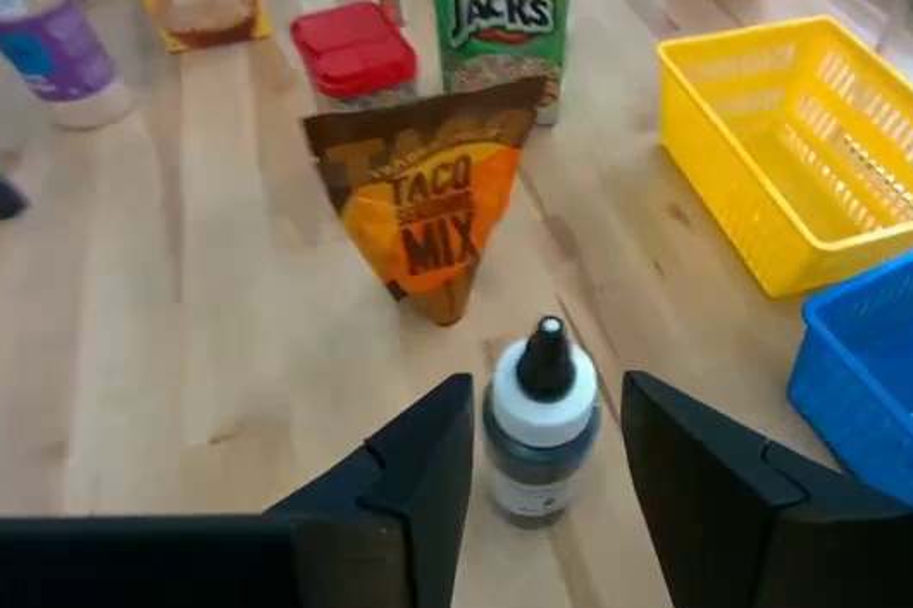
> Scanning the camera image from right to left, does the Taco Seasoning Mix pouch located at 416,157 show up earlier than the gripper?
No.
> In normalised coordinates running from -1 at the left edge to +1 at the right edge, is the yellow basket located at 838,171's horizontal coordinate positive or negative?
Positive.
